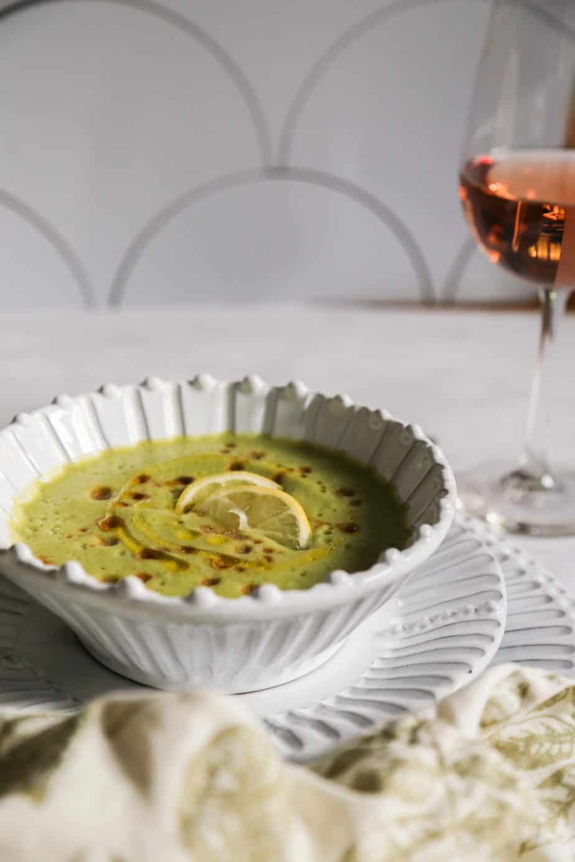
Between the pureed green soup at (191, 542) and the wine glass stem, the bigger item is the pureed green soup.
